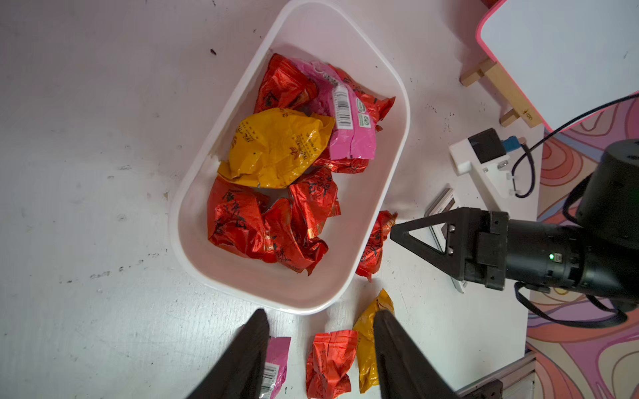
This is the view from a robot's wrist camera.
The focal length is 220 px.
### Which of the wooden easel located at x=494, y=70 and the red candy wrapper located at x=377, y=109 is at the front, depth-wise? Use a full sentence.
Between the wooden easel located at x=494, y=70 and the red candy wrapper located at x=377, y=109, the one more in the foreground is the red candy wrapper.

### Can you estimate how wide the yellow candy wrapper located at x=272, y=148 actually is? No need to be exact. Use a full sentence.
The estimated width of the yellow candy wrapper located at x=272, y=148 is 7 cm.

